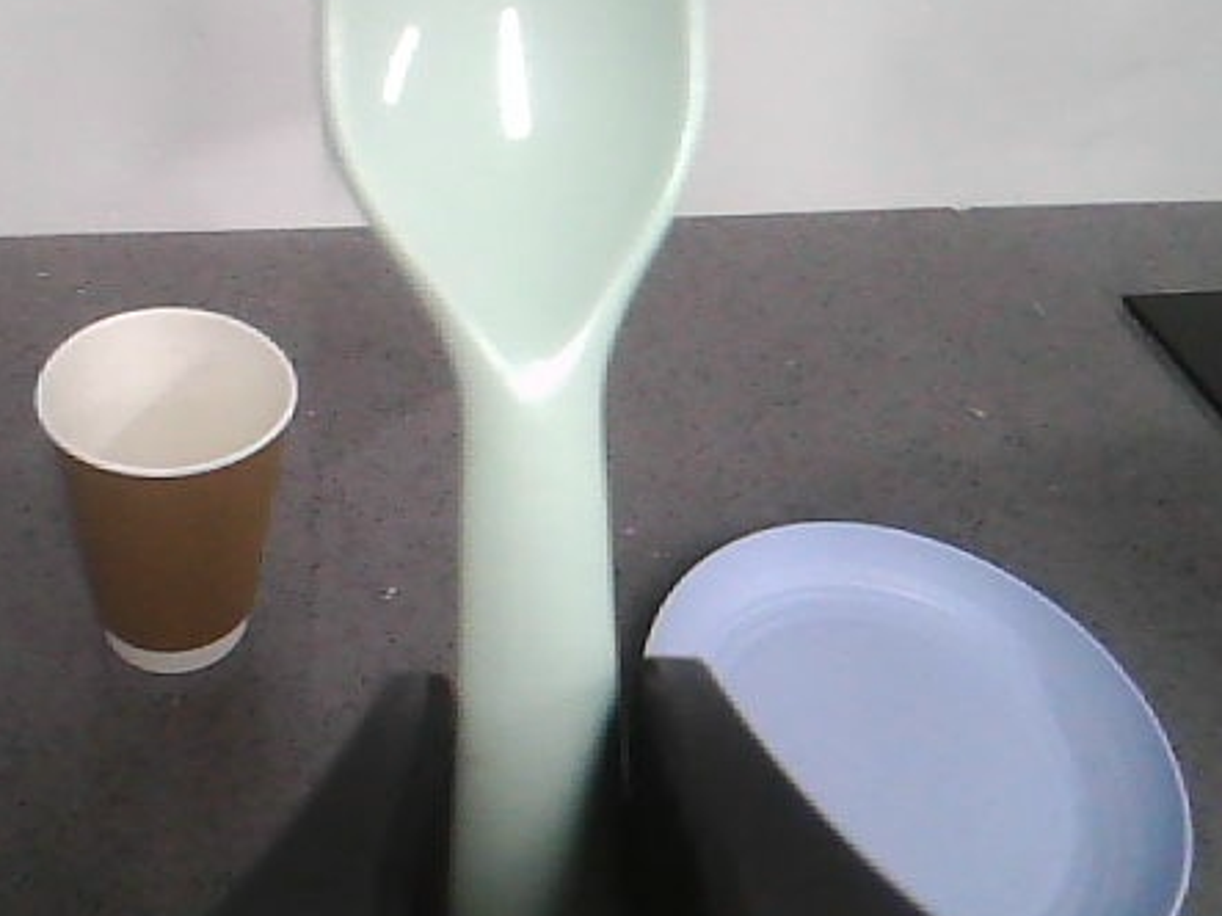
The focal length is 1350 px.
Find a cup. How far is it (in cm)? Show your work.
Pixel: (161, 404)
Endpoints: (114, 649), (184, 306)
Size in the image = sqrt((184 - 114)^2 + (649 - 306)^2) = 350 px
Real size ≈ 14.4 cm
Distance = focal length * real size / size in the image = 1350 * 14.4 / 350 = 55.5 cm
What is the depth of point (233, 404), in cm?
53.3
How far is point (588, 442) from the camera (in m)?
0.118
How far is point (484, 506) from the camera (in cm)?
11.4
